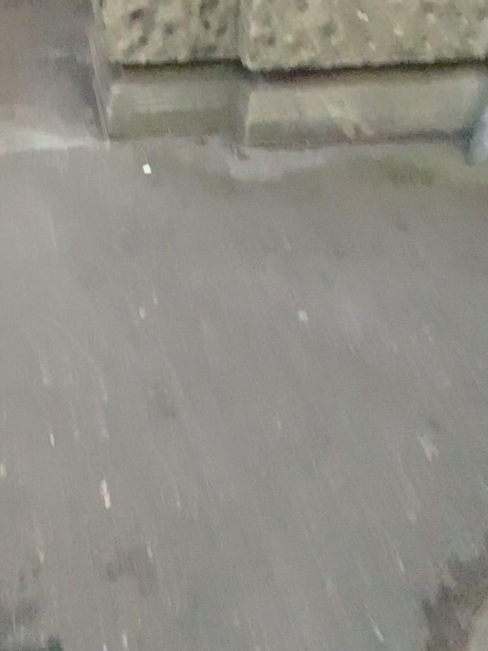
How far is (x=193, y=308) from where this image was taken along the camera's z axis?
2773 mm

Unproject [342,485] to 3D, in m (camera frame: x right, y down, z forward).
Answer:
(0.20, 0.32, 2.19)

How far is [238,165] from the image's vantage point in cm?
356

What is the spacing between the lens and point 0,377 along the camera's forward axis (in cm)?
249

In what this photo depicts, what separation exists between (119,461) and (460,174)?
185 cm

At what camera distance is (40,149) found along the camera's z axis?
12.0 feet

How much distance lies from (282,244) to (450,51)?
114cm

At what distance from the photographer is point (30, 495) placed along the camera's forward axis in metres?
2.14

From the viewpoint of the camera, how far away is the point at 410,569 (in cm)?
200

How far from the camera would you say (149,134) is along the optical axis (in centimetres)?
374

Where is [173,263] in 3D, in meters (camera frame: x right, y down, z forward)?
(-0.20, -0.18, 2.97)

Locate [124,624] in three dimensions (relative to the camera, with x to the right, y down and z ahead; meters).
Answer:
(-0.21, 0.51, 1.86)

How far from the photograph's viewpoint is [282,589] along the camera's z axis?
6.36 feet

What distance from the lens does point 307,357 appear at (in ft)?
8.50

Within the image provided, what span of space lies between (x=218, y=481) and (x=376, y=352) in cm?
62
